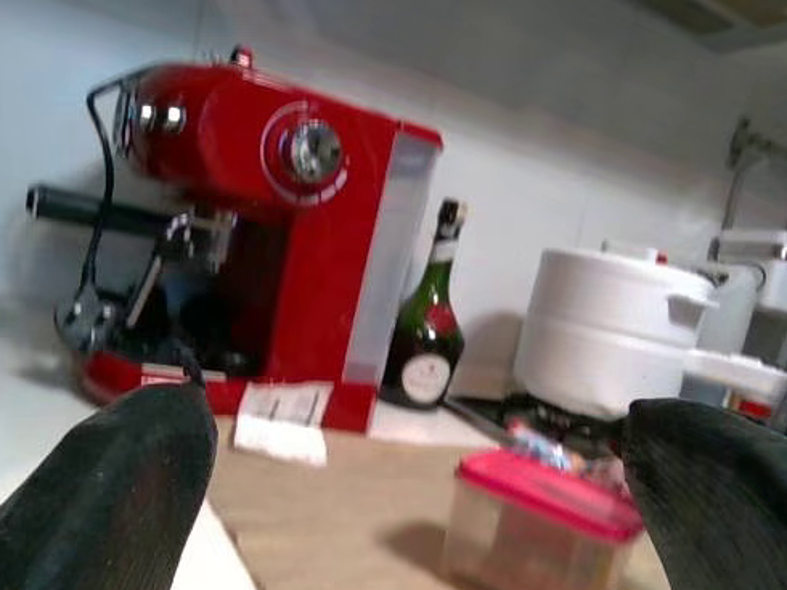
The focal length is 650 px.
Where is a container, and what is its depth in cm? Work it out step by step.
Location: (545, 520)
Edges: (452, 500), (615, 581)
Span in pixels = sqrt((615 - 452)**2 + (581 - 500)**2) = 182 px
Real span ~ 8.6 cm
Depth = focal length * real span / span in pixels = 650 * 8.6 / 182 = 30.7 cm
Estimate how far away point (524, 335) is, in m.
0.748
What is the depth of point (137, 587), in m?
0.072
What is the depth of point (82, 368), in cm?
50.8
